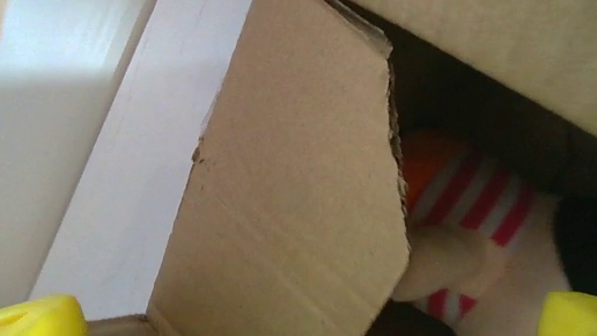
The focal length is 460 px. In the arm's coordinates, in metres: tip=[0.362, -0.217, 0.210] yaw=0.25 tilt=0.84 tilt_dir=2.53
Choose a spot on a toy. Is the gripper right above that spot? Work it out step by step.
Toy: at (495, 243)
Spot straight below the gripper: (362, 301)
Error right in the picture ≈ 0.012 m
Error up in the picture ≈ 0.009 m
Picture right, in the arm's axes = (cos(yaw), sin(yaw)) = (cos(0.25), sin(0.25)) = (0.969, 0.247)
Picture up, in the arm's axes = (-sin(yaw), cos(yaw)) = (-0.247, 0.969)
Move = error right × picture right + error up × picture up = 0.012 × (0.969, 0.247) + 0.009 × (-0.247, 0.969) = (0.009, 0.012) m
Target = tip + move = (0.362, -0.217) + (0.009, 0.012) = (0.371, -0.205) m
Distance to move = √(0.009² + 0.012²) = 0.015 m
Lined up (within 0.02 m)? 0.015 < 0.02, so yes
